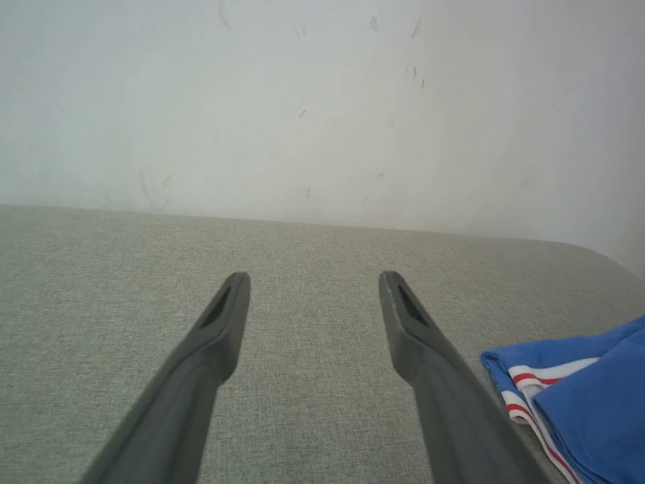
Q1. What's the depth to the spot at pixel (256, 81)?
A1. 46.9 centimetres

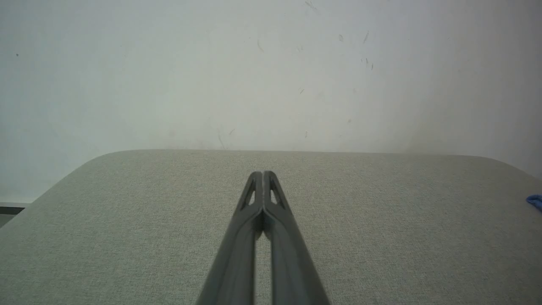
Q2. What's the depth to the spot at pixel (108, 196)?
A2. 34.0 centimetres

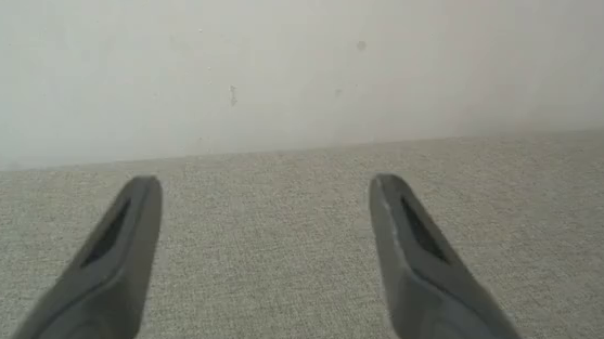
Q3. What's the depth to the spot at pixel (310, 196)?
A3. 33.3 centimetres

